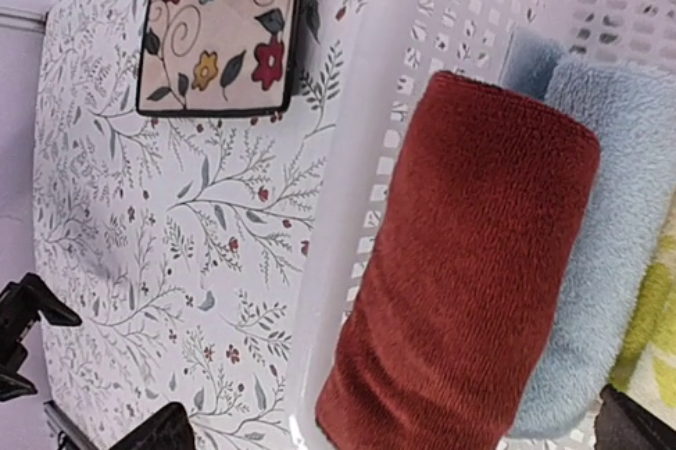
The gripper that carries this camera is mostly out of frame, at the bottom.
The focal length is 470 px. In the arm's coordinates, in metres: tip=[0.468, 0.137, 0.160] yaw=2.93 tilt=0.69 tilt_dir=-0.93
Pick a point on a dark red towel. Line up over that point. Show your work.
Dark red towel: pixel (444, 336)
Spot straight below the gripper: (477, 361)
Error right in the picture: about -0.010 m
Error up in the picture: about 0.007 m
Picture right, in the arm's axes = (cos(yaw), sin(yaw)) = (cos(2.93), sin(2.93)) = (-0.978, 0.210)
Picture up, in the arm's axes = (-sin(yaw), cos(yaw)) = (-0.210, -0.978)
Move = error right * picture right + error up * picture up = -0.010 * (-0.978, 0.210) + 0.007 * (-0.210, -0.978) = (0.008, -0.009) m
Goal = tip + move = (0.468, 0.137) + (0.008, -0.009) = (0.476, 0.128) m
Length of the move = sqrt(0.008^2 + (-0.009)^2) = 0.012 m
Lined up already (within 0.02 m)? 0.012 < 0.02, so yes
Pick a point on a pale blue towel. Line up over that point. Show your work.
Pale blue towel: pixel (635, 107)
Spot straight below the gripper: (477, 361)
Error right in the picture: about 0.044 m
Error up in the picture: about 0.078 m
Picture right, in the arm's axes = (cos(yaw), sin(yaw)) = (cos(2.93), sin(2.93)) = (-0.978, 0.210)
Picture up, in the arm's axes = (-sin(yaw), cos(yaw)) = (-0.210, -0.978)
Move = error right * picture right + error up * picture up = 0.044 * (-0.978, 0.210) + 0.078 * (-0.210, -0.978) = (-0.059, -0.067) m
Goal = tip + move = (0.468, 0.137) + (-0.059, -0.067) = (0.409, 0.070) m
Length of the move = sqrt((-0.059)^2 + (-0.067)^2) = 0.089 m
Lined up already (within 0.02 m)? 0.089 >= 0.02, so no
